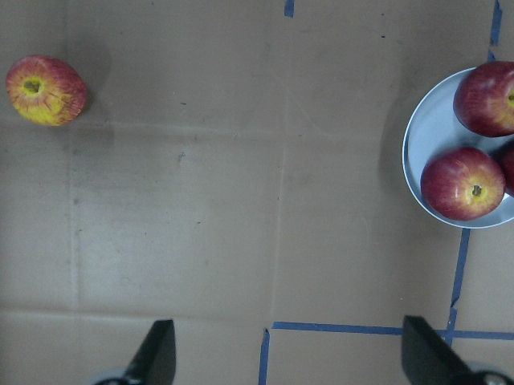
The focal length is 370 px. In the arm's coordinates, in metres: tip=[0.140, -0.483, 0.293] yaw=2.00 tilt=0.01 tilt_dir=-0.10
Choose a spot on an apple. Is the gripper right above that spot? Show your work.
Apple: pixel (46, 91)
Spot straight below the gripper: (270, 216)
Gap right in the image ≈ -0.220 m
Gap up in the image ≈ 0.140 m
Image right, in the arm's axes = (cos(yaw), sin(yaw)) = (cos(2.00), sin(2.00)) = (-0.416, 0.909)
Image up, in the arm's axes = (-sin(yaw), cos(yaw)) = (-0.909, -0.416)
Move = gap right × image right + gap up × image up = -0.220 × (-0.416, 0.909) + 0.140 × (-0.909, -0.416) = (-0.036, -0.258) m
New position = tip + move = (0.140, -0.483) + (-0.036, -0.258) = (0.104, -0.741) m
Length of the move = √((-0.036)² + (-0.258)²) = 0.260 m
Lined up (within 0.02 m)? 0.260 ≥ 0.02, so no
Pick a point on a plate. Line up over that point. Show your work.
Plate: pixel (434, 130)
Spot straight below the gripper: (270, 216)
Gap right in the image ≈ 0.193 m
Gap up in the image ≈ 0.101 m
Image right, in the arm's axes = (cos(yaw), sin(yaw)) = (cos(2.00), sin(2.00)) = (-0.416, 0.909)
Image up, in the arm's axes = (-sin(yaw), cos(yaw)) = (-0.909, -0.416)
Move = gap right × image right + gap up × image up = 0.193 × (-0.416, 0.909) + 0.101 × (-0.909, -0.416) = (-0.172, 0.133) m
New position = tip + move = (0.140, -0.483) + (-0.172, 0.133) = (-0.032, -0.350) m
Length of the move = √((-0.172)² + 0.133²) = 0.217 m
Lined up before moving (within 0.02 m)? 0.217 ≥ 0.02, so no
